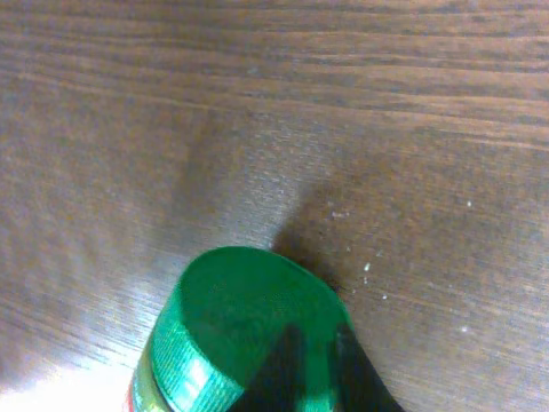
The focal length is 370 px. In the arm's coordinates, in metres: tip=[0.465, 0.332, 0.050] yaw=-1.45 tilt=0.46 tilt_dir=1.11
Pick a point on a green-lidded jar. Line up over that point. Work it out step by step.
Green-lidded jar: at (245, 292)
Going straight down, the gripper lands at: (368, 272)
Gap right in the image ≈ -0.031 m
Gap up in the image ≈ 0.002 m
Image right, in the arm's axes = (cos(yaw), sin(yaw)) = (cos(-1.45), sin(-1.45)) = (0.121, -0.993)
Image up, in the arm's axes = (-sin(yaw), cos(yaw)) = (0.993, 0.121)
Move = gap right × image right + gap up × image up = -0.031 × (0.121, -0.993) + 0.002 × (0.993, 0.121) = (-0.002, 0.031) m
Target = tip + move = (0.465, 0.332) + (-0.002, 0.031) = (0.463, 0.363) m
Distance to move = √((-0.002)² + 0.031²) = 0.031 m
Lined up before moving (within 0.02 m)? 0.031 ≥ 0.02, so no
